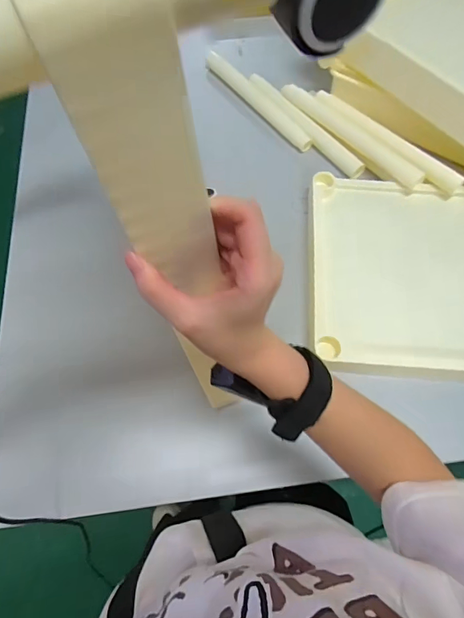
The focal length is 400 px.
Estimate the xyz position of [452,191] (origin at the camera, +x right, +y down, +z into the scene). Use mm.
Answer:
(364, -193, 658)

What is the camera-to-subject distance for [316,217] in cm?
64.1

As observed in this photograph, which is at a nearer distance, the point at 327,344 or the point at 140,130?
the point at 140,130

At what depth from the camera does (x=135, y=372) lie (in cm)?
64.6

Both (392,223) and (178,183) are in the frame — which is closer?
(178,183)

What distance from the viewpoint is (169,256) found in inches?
8.80

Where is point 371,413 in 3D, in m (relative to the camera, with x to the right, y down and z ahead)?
(0.111, 0.083, 0.318)

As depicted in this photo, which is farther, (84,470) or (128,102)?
(84,470)

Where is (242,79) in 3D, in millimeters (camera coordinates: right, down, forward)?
(22, -459, 796)

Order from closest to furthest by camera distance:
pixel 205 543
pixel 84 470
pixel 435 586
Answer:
pixel 435 586 < pixel 205 543 < pixel 84 470

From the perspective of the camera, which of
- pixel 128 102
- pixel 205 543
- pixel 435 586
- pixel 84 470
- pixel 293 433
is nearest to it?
pixel 128 102

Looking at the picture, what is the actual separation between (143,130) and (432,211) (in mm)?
662

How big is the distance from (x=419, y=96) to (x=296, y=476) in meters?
0.617

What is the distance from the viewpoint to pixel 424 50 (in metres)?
0.847

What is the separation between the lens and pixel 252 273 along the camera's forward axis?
21.1cm

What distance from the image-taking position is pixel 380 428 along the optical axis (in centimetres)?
31.6

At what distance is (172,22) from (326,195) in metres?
0.569

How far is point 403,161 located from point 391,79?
133mm

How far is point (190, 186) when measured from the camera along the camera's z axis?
188mm

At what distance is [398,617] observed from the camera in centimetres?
17.5

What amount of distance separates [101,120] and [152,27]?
3.4cm

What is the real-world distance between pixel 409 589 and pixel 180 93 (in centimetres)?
25.1

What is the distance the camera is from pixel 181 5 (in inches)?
5.13
